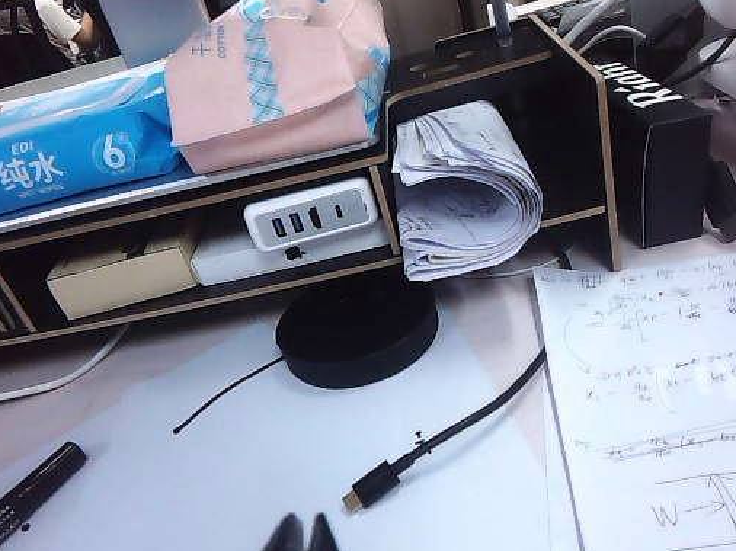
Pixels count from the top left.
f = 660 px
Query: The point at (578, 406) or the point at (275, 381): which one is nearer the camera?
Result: point at (578, 406)
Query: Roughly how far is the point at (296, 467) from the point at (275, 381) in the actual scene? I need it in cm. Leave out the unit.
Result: 7.5
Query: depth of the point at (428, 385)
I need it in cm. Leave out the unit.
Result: 35.8
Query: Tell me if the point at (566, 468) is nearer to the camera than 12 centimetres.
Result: no
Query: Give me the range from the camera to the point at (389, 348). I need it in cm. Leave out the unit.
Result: 36.8
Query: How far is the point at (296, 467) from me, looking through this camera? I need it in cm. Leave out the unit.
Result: 33.1
